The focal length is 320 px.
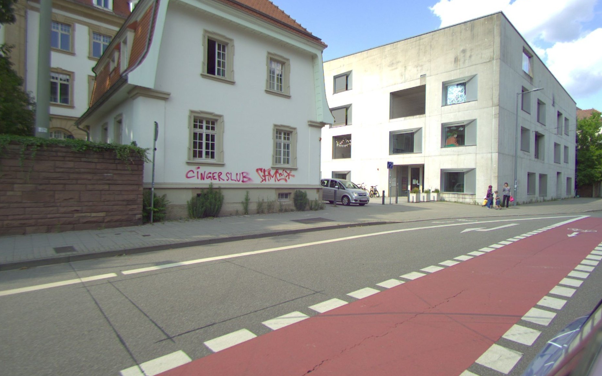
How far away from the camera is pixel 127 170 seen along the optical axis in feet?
32.0

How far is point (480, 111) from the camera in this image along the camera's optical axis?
78.9 ft

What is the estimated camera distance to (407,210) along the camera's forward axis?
1793 cm

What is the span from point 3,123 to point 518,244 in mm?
16217

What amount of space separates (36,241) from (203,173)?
18.6ft

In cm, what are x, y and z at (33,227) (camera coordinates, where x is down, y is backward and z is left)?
(99, -834, 694)

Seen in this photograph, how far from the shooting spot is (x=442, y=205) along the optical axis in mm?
21956

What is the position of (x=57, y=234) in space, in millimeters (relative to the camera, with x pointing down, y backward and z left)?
(1171, -8370, 6328)

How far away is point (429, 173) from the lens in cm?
2706

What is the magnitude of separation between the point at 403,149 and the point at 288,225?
23.9 m

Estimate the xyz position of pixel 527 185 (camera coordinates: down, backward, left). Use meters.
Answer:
(-0.16, -27.54, -19.23)

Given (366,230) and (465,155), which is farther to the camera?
(465,155)

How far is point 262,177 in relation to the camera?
46.6 feet

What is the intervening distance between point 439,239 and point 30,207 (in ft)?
35.6

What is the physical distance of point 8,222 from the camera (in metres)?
8.03

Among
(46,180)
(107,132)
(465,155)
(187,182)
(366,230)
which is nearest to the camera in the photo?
(46,180)

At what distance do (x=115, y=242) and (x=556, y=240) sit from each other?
38.0 feet

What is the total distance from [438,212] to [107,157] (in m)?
15.5

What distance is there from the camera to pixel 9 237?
7.89m

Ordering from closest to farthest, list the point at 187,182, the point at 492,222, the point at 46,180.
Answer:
the point at 46,180
the point at 187,182
the point at 492,222

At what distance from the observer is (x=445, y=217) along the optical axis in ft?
50.2

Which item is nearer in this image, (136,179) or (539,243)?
(539,243)
